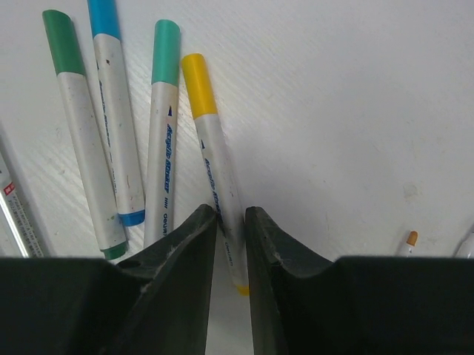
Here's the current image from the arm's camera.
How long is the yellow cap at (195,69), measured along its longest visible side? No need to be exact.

I'd guess 3 centimeters.

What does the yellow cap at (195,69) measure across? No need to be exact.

My estimate is 1 centimeter.

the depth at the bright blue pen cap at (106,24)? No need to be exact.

Close to 14 centimeters.

